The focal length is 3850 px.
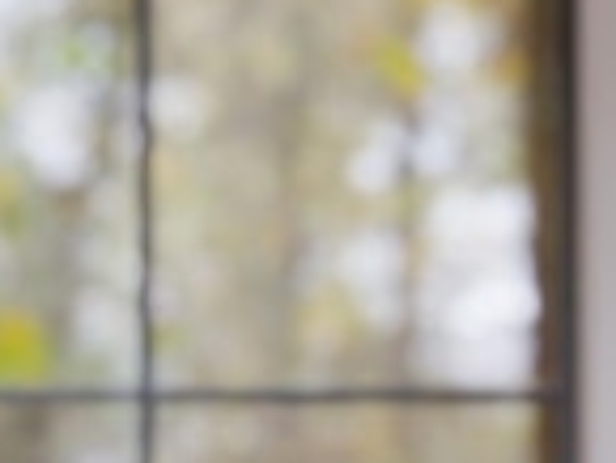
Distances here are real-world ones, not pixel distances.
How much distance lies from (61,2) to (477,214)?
103 cm

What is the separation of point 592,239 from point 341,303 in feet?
2.24

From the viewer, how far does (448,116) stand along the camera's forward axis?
8184 millimetres

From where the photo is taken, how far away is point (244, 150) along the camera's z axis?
8.31m

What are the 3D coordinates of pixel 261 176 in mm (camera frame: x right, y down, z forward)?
(-100, -118, 8295)

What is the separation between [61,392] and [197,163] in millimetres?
588

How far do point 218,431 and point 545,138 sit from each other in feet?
3.15

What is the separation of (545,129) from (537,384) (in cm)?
54

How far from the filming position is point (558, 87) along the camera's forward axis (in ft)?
26.7

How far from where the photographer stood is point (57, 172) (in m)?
8.43

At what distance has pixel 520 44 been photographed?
8165 mm

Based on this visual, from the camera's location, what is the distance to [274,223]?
8.30 m

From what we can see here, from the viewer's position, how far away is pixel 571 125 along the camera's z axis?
26.5ft

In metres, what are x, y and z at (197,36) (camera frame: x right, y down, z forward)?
(-0.24, -0.42, 8.33)

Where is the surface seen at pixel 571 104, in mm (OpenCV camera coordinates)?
(552, -268, 8078)

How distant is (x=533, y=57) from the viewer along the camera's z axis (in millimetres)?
8155

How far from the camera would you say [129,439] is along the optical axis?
8405mm
